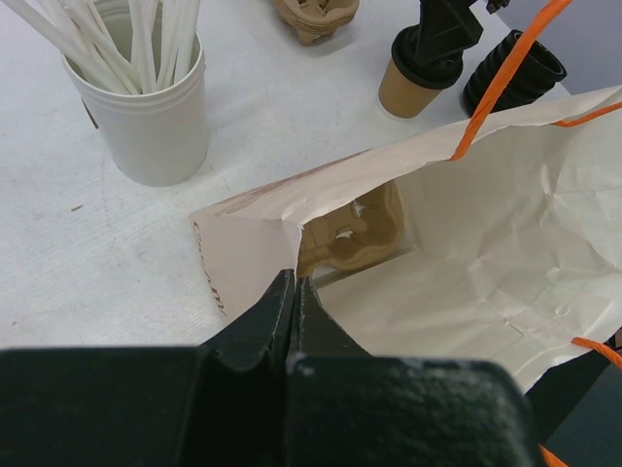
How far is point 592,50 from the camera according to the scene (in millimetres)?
607

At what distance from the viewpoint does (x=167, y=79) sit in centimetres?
33.8

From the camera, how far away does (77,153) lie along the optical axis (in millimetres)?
416

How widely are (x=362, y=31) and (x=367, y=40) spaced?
0.017 metres

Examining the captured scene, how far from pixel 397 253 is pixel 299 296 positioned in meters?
0.323

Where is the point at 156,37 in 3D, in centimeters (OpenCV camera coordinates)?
(-13.5, -17.7, 33.5)

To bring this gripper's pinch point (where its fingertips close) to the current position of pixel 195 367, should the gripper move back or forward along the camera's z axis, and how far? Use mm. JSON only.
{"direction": "back", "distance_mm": 114}

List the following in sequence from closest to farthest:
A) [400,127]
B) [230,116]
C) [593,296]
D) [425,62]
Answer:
1. [593,296]
2. [425,62]
3. [230,116]
4. [400,127]

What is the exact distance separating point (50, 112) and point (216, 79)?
19.3 cm

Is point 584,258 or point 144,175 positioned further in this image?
point 144,175

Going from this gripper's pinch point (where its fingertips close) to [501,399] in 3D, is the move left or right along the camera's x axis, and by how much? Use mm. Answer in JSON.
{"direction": "right", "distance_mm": 21}

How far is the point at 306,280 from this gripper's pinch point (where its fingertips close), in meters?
0.016

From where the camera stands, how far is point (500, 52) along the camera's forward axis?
47.7 centimetres

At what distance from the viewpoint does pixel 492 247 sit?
0.342 m

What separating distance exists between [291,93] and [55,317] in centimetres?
37.1

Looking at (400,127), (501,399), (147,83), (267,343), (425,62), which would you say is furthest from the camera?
(400,127)

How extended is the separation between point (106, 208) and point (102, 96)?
15.0cm

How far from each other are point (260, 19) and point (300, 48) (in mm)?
70

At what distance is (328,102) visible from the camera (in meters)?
0.509

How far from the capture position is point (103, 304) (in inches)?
14.71

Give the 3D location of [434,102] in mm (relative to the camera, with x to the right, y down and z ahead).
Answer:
(182, -195, 549)

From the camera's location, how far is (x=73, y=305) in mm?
367

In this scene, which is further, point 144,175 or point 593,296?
point 144,175

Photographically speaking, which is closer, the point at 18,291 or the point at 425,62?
the point at 18,291

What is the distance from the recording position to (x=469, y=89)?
20.87 inches

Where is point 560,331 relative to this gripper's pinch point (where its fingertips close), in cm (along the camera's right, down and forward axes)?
(18.0, 4.8, 11.4)

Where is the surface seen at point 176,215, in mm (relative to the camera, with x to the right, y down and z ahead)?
(-145, -24, 417)
